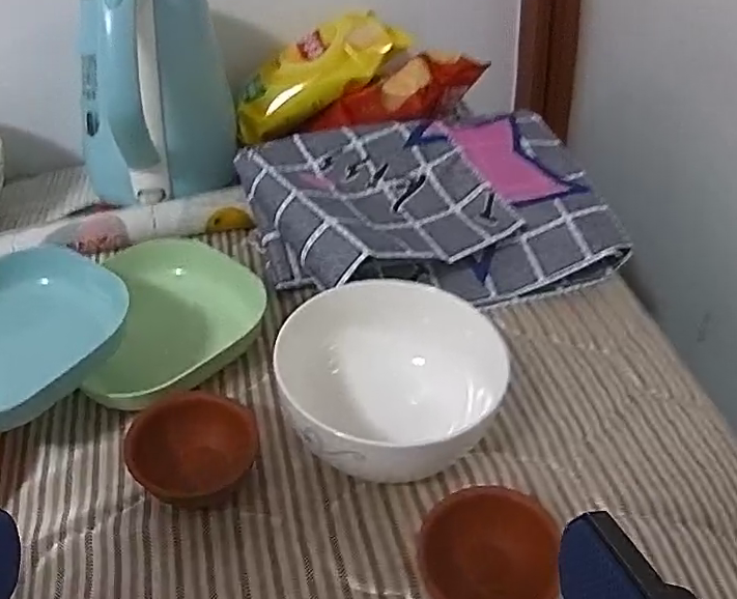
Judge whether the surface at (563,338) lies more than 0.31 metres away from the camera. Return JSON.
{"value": true}
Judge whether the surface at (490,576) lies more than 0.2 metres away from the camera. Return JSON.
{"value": true}
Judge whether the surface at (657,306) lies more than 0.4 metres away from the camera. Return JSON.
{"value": true}
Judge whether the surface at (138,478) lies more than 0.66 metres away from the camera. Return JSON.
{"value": false}
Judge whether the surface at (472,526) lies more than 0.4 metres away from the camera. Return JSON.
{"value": false}
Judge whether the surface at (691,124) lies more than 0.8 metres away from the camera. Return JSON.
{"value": false}
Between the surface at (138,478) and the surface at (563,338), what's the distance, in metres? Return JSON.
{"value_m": 0.290}
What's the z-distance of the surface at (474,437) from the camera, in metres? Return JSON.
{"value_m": 0.304}
